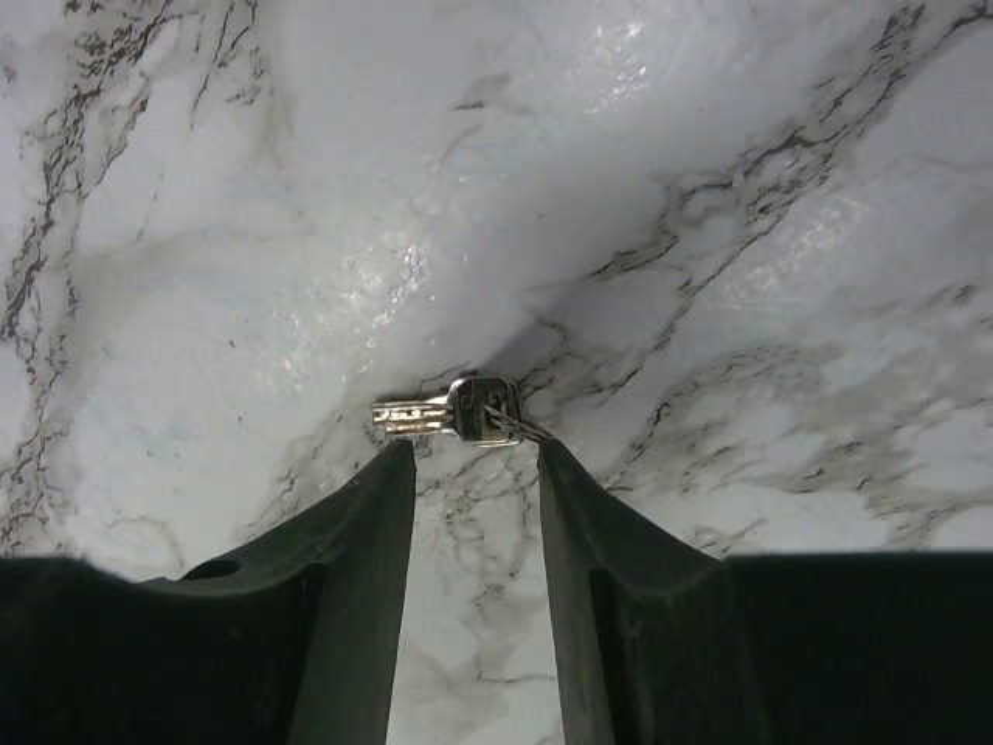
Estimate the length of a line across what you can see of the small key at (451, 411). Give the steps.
Actual span ≈ 4.2 cm
Opposite edges: (373, 411), (520, 411)
Apparent span = 520 − 373 = 147 px
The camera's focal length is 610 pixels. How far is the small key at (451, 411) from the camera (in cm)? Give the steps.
Depth = focal length × actual span / apparent span = 610 × 4.2 / 147 = 17.4 cm
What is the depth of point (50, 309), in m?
0.180
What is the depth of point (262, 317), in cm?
16.9
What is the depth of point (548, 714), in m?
0.203
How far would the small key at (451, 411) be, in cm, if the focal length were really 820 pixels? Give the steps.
Depth = focal length × actual span / apparent span = 820 × 4.2 / 147 = 23.4 cm
